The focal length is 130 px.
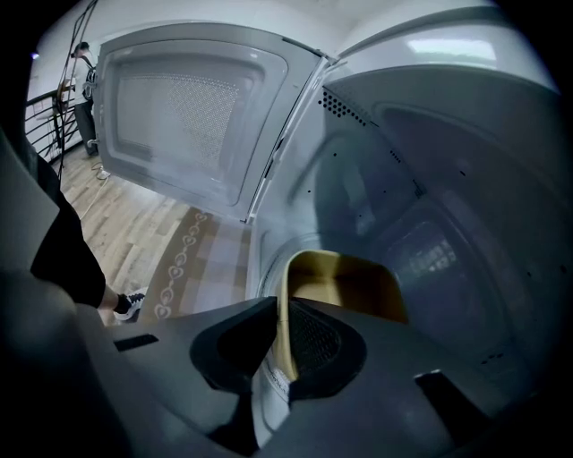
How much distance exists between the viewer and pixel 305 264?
13.8 centimetres

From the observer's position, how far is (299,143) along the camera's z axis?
0.438 feet

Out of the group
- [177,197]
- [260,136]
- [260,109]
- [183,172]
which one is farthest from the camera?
[177,197]

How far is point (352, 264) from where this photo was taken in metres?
0.142

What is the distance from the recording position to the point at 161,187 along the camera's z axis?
18.1 centimetres

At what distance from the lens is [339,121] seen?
0.108 m

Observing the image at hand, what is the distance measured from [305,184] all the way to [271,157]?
0.054 meters

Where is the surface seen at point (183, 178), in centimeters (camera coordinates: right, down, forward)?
(-15.2, -7.7, 17.2)

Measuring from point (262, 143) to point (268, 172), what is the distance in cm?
3.6

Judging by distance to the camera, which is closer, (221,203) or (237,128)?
(237,128)

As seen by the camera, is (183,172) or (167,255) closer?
(167,255)

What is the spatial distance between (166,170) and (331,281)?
0.282m

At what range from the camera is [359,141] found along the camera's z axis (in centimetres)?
12.1

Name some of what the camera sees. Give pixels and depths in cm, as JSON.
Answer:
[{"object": "open door", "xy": [192, 116], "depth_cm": 11.2}, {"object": "tan food container", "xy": [345, 286], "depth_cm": 14.8}, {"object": "patterned counter strip", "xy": [192, 259], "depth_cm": 16.0}]

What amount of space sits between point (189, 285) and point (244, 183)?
0.151 meters

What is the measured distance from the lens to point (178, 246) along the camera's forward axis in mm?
158

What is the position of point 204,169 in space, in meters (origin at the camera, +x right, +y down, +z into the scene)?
(-0.109, -0.082, 0.163)

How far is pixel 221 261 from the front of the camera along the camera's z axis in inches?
7.20
